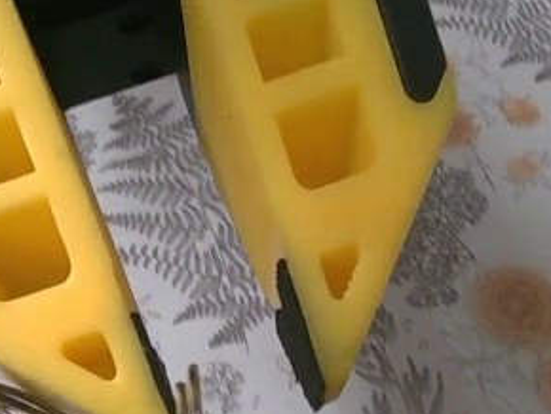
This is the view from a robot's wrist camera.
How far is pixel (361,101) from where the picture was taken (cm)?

approximately 9.1 cm

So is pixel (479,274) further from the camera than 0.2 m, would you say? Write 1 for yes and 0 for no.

1

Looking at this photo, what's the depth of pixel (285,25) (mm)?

approximately 93 mm

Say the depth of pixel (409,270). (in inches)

approximately 13.3 in

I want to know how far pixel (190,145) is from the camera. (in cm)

approximately 37.3 cm

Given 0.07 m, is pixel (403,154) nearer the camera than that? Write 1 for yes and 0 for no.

0

